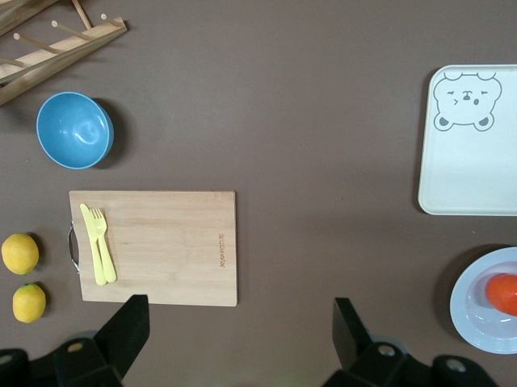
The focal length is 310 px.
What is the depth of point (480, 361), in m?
0.646
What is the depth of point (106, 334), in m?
0.117
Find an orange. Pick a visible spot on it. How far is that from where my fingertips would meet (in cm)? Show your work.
Where the fingertips would meet: pixel (241, 315), depth ≈ 16.4 cm
Orange: pixel (505, 293), depth ≈ 56.2 cm
Ahead = object depth - fingertip depth = 56.2 - 16.4 = 39.8 cm
Right of the fingertips ≈ 45.2 cm
Down from the fingertips ≈ 11.4 cm
Total distance = √(ahead² + right² + down²) = √(39.8² + 45.2² + 11.4²) = 61.3 cm
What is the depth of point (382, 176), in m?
0.588
